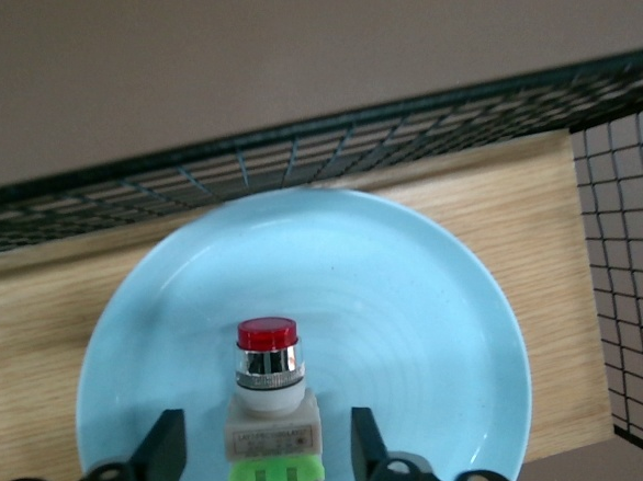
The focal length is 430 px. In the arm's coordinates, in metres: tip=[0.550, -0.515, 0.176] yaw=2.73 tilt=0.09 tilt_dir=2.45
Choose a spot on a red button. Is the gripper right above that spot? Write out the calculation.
Red button: pixel (261, 333)
Where the gripper would land: (268, 428)
Error right in the image ≈ -0.002 m
Error up in the image ≈ 0.036 m
Image right, in the arm's axes = (cos(yaw), sin(yaw)) = (cos(2.73), sin(2.73)) = (-0.916, 0.400)
Image up, in the arm's axes = (-sin(yaw), cos(yaw)) = (-0.400, -0.916)
Move = error right × image right + error up × image up = -0.002 × (-0.916, 0.400) + 0.036 × (-0.400, -0.916) = (-0.013, -0.034) m
Target = tip + move = (0.550, -0.515) + (-0.013, -0.034) = (0.537, -0.549) m
Length of the move = √((-0.013)² + (-0.034)²) = 0.036 m
Lined up (within 0.02 m)? 0.036 ≥ 0.02, so no
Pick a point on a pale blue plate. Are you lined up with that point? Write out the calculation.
Pale blue plate: pixel (409, 333)
Where the gripper would land: (268, 428)
Error right in the image ≈ 0.065 m
Error up in the image ≈ 0.027 m
Image right, in the arm's axes = (cos(yaw), sin(yaw)) = (cos(2.73), sin(2.73)) = (-0.916, 0.400)
Image up, in the arm's axes = (-sin(yaw), cos(yaw)) = (-0.400, -0.916)
Move = error right × image right + error up × image up = 0.065 × (-0.916, 0.400) + 0.027 × (-0.400, -0.916) = (-0.070, 0.001) m
Target = tip + move = (0.550, -0.515) + (-0.070, 0.001) = (0.480, -0.514) m
Length of the move = √((-0.070)² + 0.001²) = 0.070 m
Lined up (within 0.02 m)? 0.070 ≥ 0.02, so no
